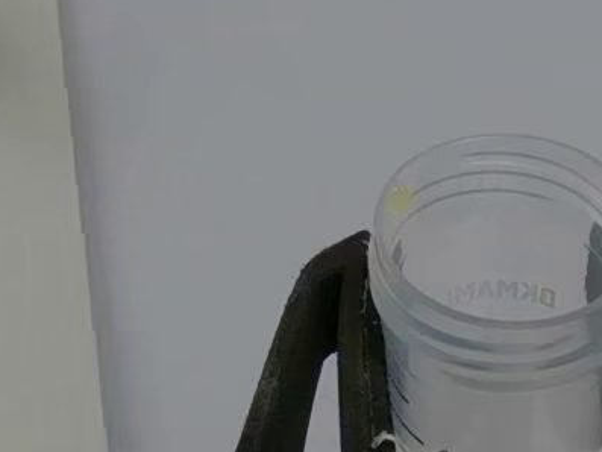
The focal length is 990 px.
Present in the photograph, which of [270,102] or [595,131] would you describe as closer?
[595,131]

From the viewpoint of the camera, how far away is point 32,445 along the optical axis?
0.386 metres

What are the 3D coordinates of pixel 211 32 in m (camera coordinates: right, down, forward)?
(-0.037, -0.083, 0.446)

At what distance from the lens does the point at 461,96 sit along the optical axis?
392 millimetres

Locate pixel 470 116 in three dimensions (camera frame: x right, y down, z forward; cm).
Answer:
(6.8, -4.3, 38.9)

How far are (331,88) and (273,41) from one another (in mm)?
35

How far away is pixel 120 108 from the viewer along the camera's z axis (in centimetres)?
46.3

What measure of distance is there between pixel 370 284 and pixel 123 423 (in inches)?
11.98

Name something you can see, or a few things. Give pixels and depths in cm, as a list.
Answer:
- empty tube [504,401]: 14.6 cm

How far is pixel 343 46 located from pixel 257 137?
5.3 centimetres

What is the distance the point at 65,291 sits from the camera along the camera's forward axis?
0.429m

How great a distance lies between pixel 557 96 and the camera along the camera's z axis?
37.5 cm

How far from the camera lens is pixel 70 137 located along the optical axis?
46.0 centimetres

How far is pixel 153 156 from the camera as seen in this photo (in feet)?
1.482

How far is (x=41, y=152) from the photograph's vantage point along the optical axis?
43.9 centimetres

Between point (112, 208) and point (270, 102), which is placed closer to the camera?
point (270, 102)

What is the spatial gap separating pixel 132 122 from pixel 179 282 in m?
0.077
